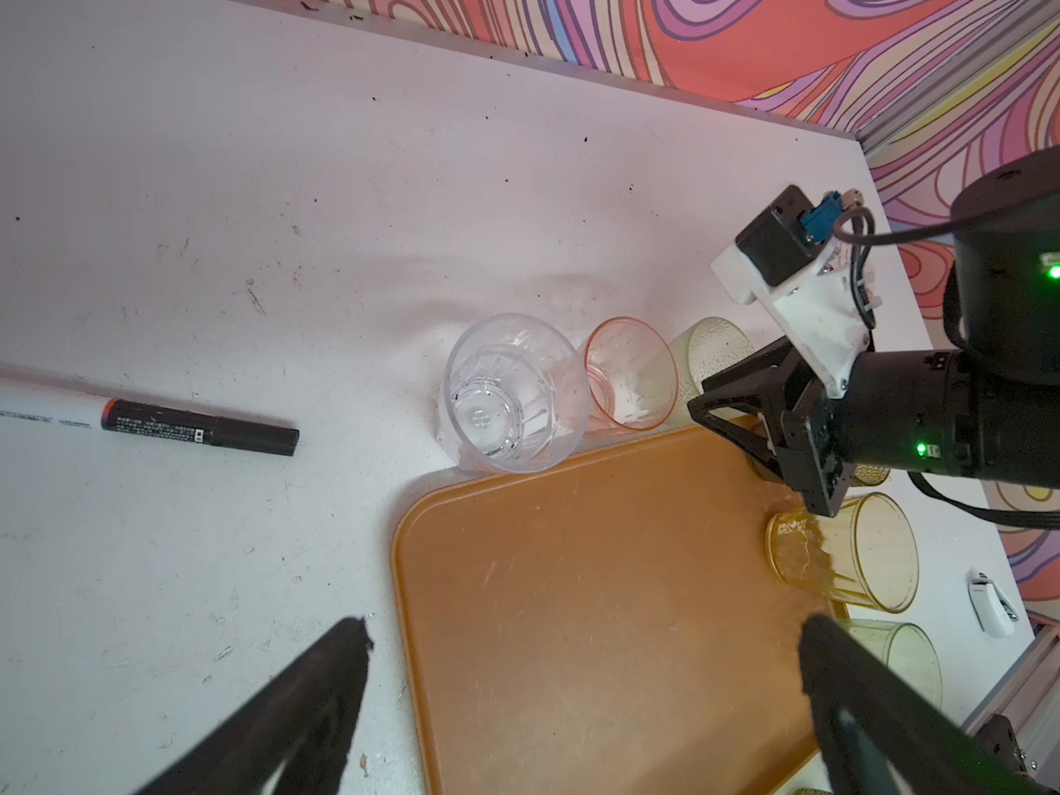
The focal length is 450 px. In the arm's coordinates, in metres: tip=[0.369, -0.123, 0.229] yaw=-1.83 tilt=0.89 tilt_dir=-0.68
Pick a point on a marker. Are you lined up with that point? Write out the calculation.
Marker: pixel (121, 417)
Where the gripper would land if it went straight down: (420, 587)
Gap right in the image: about -0.152 m
Gap up in the image: about 0.079 m
Image right, in the arm's axes = (cos(yaw), sin(yaw)) = (cos(-1.83), sin(-1.83)) = (-0.256, -0.967)
Image up, in the arm's axes = (-sin(yaw), cos(yaw)) = (0.967, -0.256)
Move = gap right * image right + gap up * image up = -0.152 * (-0.256, -0.967) + 0.079 * (0.967, -0.256) = (0.115, 0.127) m
Goal = tip + move = (0.369, -0.123) + (0.115, 0.127) = (0.484, 0.004) m
Distance to move = sqrt(0.115^2 + 0.127^2) = 0.171 m
Lined up (within 0.02 m)? 0.171 >= 0.02, so no
